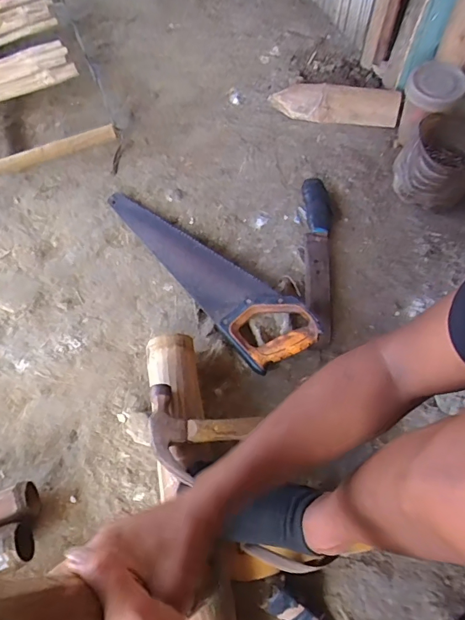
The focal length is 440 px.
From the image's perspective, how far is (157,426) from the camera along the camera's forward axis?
589 millimetres

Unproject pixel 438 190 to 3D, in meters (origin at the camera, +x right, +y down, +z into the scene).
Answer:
(0.385, -0.224, 0.824)

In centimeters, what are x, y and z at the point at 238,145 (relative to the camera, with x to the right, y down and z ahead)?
(1.3, -37.7, 100.7)

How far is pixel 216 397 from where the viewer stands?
0.735 meters

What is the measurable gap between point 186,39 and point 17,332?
0.904 metres

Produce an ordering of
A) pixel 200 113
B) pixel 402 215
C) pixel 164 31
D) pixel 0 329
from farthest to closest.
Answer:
pixel 164 31, pixel 200 113, pixel 402 215, pixel 0 329

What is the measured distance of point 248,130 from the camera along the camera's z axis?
1.018m

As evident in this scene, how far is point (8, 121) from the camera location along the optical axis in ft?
3.616

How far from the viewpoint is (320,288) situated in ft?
2.646

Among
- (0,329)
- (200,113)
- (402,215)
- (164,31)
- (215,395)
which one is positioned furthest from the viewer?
(164,31)

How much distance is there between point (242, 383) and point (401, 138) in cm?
64.4

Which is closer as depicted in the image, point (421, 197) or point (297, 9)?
point (421, 197)

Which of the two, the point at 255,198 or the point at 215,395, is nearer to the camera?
the point at 215,395

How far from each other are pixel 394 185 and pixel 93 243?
2.048 ft

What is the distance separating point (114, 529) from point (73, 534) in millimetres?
382

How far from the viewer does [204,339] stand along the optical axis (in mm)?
777

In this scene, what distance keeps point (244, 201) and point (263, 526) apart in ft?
2.018

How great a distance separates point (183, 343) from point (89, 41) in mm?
1022

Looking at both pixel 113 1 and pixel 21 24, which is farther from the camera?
pixel 113 1

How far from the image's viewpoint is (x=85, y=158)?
101.3 cm

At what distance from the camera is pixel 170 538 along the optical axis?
1.108 ft

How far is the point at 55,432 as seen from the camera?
724mm

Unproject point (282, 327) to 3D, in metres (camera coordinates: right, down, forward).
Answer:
(0.088, 0.031, 0.777)
